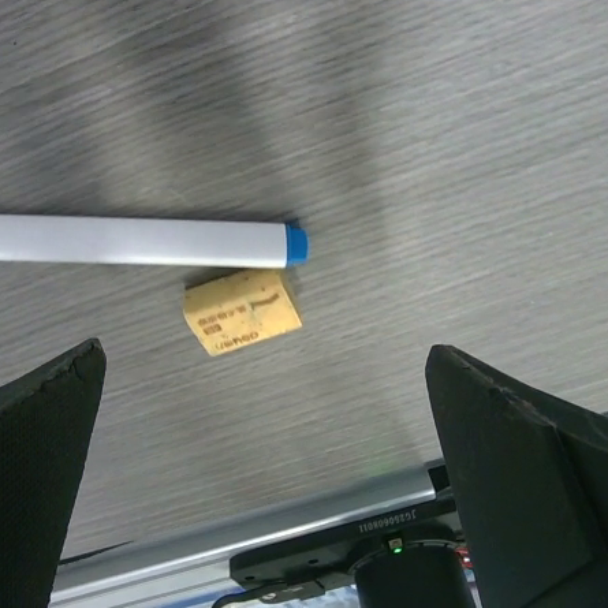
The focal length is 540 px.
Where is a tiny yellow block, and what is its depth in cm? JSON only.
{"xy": [243, 308], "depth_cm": 16.2}
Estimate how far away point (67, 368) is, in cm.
12.1
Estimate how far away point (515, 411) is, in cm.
9.5
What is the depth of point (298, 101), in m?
0.135
